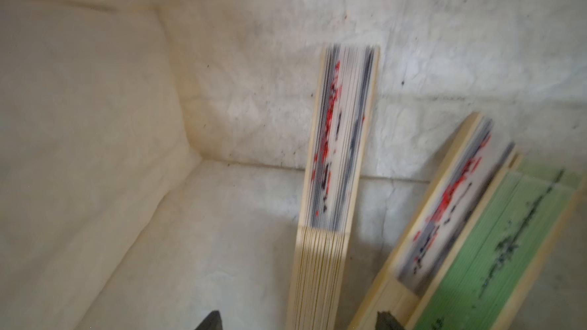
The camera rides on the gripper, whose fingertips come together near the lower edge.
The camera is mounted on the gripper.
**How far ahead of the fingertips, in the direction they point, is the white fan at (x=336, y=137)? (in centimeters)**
approximately 6.9 centimeters

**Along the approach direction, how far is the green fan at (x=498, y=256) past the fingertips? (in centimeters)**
approximately 2.4 centimeters

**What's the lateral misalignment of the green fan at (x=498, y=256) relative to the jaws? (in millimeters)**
94 millimeters to the right

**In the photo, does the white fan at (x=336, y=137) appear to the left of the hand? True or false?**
false

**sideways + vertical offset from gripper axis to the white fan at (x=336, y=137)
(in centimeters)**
1.7 centimeters to the right, then 5.9 centimeters up

